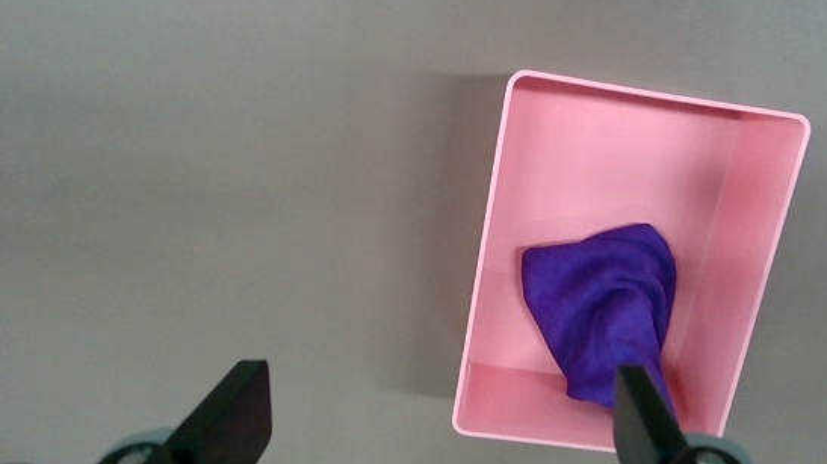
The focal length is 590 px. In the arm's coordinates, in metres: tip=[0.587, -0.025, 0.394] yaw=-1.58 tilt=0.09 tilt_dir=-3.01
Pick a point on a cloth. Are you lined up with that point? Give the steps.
Cloth: at (599, 293)
Spot straight below the gripper: (466, 142)
Error right in the image ≈ 0.126 m
Error up in the image ≈ -0.149 m
Image right, in the arm's axes = (cos(yaw), sin(yaw)) = (cos(-1.58), sin(-1.58)) = (-0.009, -1.000)
Image up, in the arm's axes = (-sin(yaw), cos(yaw)) = (1.000, -0.009)
Move = error right · image right + error up · image up = 0.126 · (-0.009, -1.000) + (-0.149) · (1.000, -0.009) = (-0.150, -0.125) m
Goal = tip + move = (0.587, -0.025) + (-0.150, -0.125) = (0.437, -0.150) m
Distance to move = √((-0.150)² + (-0.125)²) = 0.195 m
Lined up (within 0.02 m)? 0.195 ≥ 0.02, so no
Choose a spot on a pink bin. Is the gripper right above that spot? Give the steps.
Pink bin: at (596, 157)
Spot straight below the gripper: (466, 142)
Error right in the image ≈ 0.124 m
Error up in the image ≈ -0.017 m
Image right, in the arm's axes = (cos(yaw), sin(yaw)) = (cos(-1.58), sin(-1.58)) = (-0.009, -1.000)
Image up, in the arm's axes = (-sin(yaw), cos(yaw)) = (1.000, -0.009)
Move = error right · image right + error up · image up = 0.124 · (-0.009, -1.000) + (-0.017) · (1.000, -0.009) = (-0.018, -0.124) m
Goal = tip + move = (0.587, -0.025) + (-0.018, -0.124) = (0.569, -0.149) m
Distance to move = √((-0.018)² + (-0.124)²) = 0.125 m
Lined up (within 0.02 m)? 0.125 ≥ 0.02, so no
